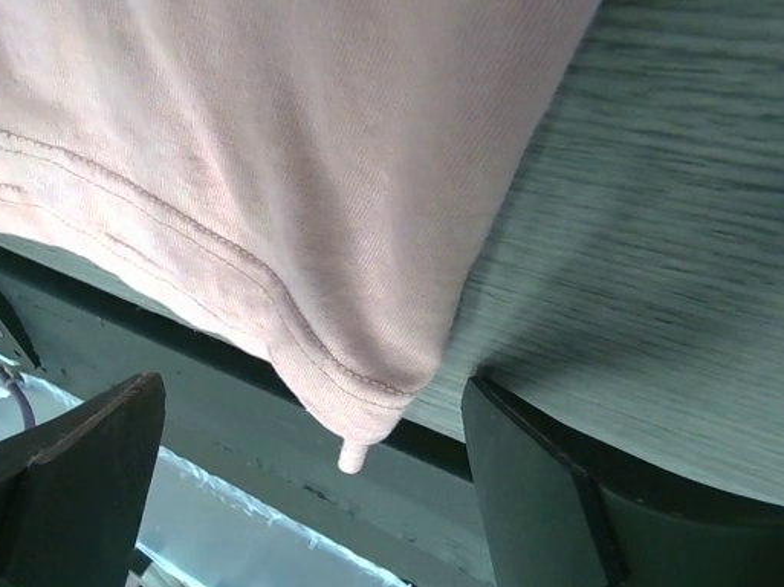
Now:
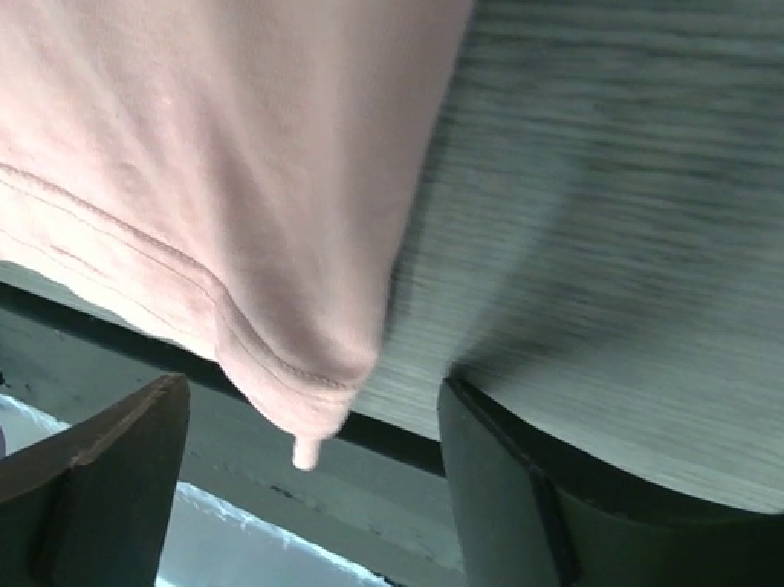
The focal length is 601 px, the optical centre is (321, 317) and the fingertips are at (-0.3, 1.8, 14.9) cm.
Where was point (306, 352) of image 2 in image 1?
[366, 356]
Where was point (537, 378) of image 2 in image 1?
[570, 384]
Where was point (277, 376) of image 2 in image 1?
[333, 379]
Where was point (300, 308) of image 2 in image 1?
[364, 311]
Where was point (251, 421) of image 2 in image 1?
[292, 420]
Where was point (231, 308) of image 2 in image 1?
[290, 307]
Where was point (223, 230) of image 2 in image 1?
[292, 228]
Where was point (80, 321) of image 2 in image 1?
[124, 310]
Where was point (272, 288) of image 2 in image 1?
[337, 289]
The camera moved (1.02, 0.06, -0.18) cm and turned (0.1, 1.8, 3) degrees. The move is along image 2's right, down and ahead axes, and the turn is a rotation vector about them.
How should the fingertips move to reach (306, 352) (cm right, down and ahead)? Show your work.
Match in image 1: (366, 356)
Lens distortion: small
With the camera's turn undone = (366, 356) rotated by (-0.1, -1.8, -3) degrees = (349, 355)
Disparity in x = 349 − 306 = 43 px
Pixels from centre = 349 − 321 = 28 px
Depth = (focal length × move right − pixels from centre × move ahead) ÷ disparity = (601 × 1.02 − 28 × (-0.18)) ÷ 43 = (613.02 − (-5.04)) ÷ 43 = 618.06 ÷ 43 = 14.4 cm
Right of the camera = (x − centre x) × depth ÷ focal length = (306 − 321) × 14.4 ÷ 601 = -0.4 cm
Down from the camera = (y − centre y) × depth ÷ focal length = (352 − 317) × 14.4 ÷ 601 = 0.8 cm
From the fingertips = (right, down, depth) − fingertips = (-0.4, 0.8, 14.4) − (-0.3, 1.8, 14.9) = (-0.1, -1.0, -0.5) cm
If I closed now, would that point be between the fingertips? maybe
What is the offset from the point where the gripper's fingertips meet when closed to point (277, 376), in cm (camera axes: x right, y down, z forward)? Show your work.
Match in image 1: (333, 379)
Lens distortion: small
With the camera's turn undone = (333, 379) rotated by (-0.1, -1.8, -3) degrees = (317, 380)
Disparity in x = 317 − 277 = 40 px
Pixels from centre = 317 − 321 = -4 px
Depth = (focal length × move right − pixels from centre × move ahead) ÷ disparity = (601 × 1.02 − (-4) × (-0.18)) ÷ 40 = (613.02 − 0.72) ÷ 40 = 612.3 ÷ 40 = 15.3 cm
Right of the camera = (x − centre x) × depth ÷ focal length = (277 − 321) × 15.3 ÷ 601 = -1.1 cm
Down from the camera = (y − centre y) × depth ÷ focal length = (376 − 317) × 15.3 ÷ 601 = 1.5 cm
From the fingertips = (right, down, depth) − fingertips = (-1.1, 1.5, 15.3) − (-0.3, 1.8, 14.9) = (-0.8, -0.3, 0.4) cm
If I closed now, would that point be between the fingertips? yes
